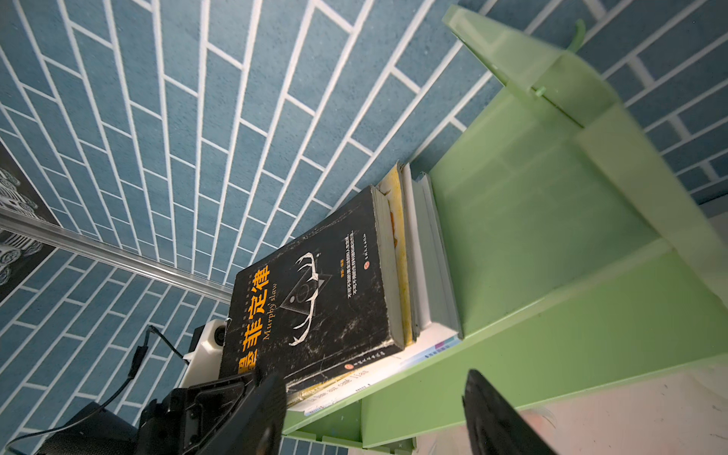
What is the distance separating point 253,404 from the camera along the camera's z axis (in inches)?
2.99

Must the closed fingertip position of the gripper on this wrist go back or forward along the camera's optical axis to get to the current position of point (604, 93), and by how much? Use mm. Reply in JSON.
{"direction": "back", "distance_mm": 23}

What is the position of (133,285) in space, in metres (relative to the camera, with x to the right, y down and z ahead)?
(-0.594, 0.117, 0.646)

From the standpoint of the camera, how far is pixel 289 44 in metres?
0.247

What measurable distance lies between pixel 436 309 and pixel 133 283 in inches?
31.57

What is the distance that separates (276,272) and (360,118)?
19.1 centimetres

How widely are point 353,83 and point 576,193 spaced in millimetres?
220

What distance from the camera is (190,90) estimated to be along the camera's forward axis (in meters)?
0.293

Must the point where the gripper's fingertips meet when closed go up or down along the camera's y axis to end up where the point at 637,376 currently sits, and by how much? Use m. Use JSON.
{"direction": "down", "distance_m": 0.055}

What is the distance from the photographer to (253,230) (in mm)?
503

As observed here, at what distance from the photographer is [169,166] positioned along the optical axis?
39.4 centimetres

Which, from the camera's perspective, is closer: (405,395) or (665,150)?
(665,150)

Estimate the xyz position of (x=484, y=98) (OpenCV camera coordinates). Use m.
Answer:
(0.121, -0.132, 0.264)

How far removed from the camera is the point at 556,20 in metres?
0.212

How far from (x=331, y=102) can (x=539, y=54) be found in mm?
238

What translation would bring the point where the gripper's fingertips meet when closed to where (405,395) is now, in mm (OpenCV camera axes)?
(61, 187, 314)

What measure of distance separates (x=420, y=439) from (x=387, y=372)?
15.64 inches

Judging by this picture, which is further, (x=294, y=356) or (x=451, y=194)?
(x=451, y=194)

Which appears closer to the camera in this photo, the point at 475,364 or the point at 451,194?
the point at 451,194

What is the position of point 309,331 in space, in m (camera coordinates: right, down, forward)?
(-0.050, 0.077, 0.222)

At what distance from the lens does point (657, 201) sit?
0.088m

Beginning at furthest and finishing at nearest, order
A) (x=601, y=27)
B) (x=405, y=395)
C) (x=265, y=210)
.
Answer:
(x=265, y=210)
(x=405, y=395)
(x=601, y=27)

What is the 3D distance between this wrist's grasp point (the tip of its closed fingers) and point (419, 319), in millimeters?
83

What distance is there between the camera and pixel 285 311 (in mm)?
252

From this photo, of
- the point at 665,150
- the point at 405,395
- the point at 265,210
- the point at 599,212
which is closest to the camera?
the point at 599,212

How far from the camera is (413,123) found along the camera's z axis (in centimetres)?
29.4

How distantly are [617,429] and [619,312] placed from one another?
0.161 meters
